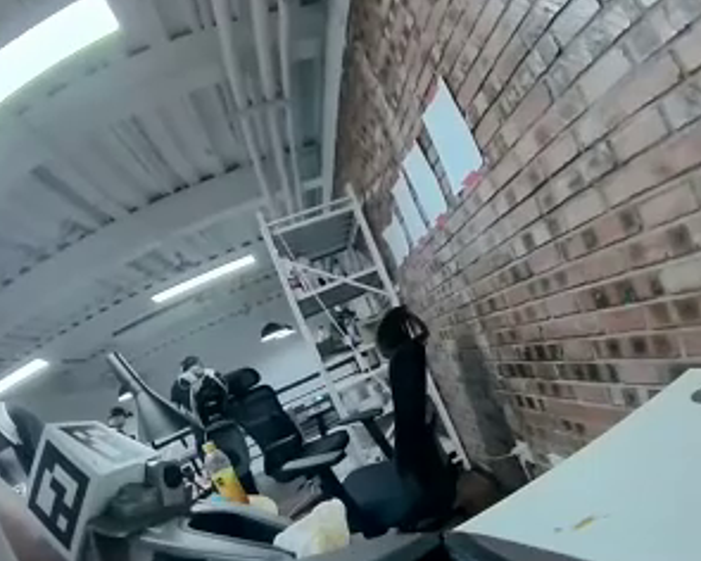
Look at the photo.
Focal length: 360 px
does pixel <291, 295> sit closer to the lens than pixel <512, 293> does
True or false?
False
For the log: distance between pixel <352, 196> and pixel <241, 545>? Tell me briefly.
About 2.31 m, straight-line.
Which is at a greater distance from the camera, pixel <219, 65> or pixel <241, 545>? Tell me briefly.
The farther one is pixel <219, 65>.
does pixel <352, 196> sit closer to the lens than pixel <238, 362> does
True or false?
True
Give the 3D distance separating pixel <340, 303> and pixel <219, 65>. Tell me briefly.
Roughly 1.63 m.
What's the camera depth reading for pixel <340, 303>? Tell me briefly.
Close to 2.52 m.
